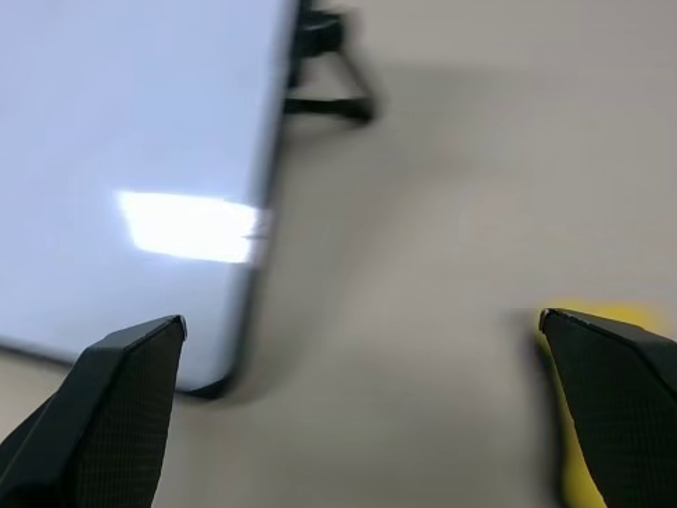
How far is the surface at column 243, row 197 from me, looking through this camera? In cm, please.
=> 18.5 cm
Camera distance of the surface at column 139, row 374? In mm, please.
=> 77 mm
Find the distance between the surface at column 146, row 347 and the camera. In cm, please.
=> 8.1 cm
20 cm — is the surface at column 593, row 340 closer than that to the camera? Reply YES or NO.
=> YES
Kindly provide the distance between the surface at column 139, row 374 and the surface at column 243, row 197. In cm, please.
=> 11.3 cm
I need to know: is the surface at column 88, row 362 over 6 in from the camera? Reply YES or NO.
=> NO
